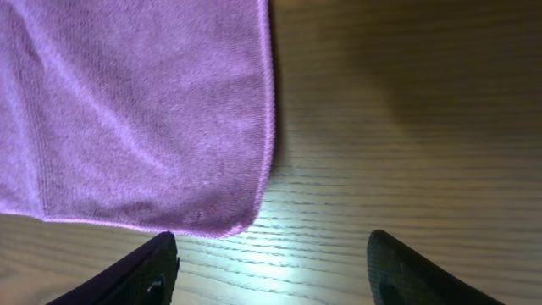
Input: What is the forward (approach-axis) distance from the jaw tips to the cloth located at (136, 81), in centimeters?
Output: About 8.9 cm.
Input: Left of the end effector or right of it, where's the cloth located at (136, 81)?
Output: Left.
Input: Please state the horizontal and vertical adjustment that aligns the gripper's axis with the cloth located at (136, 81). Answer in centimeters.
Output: Left 7.7 cm, up 4.2 cm.
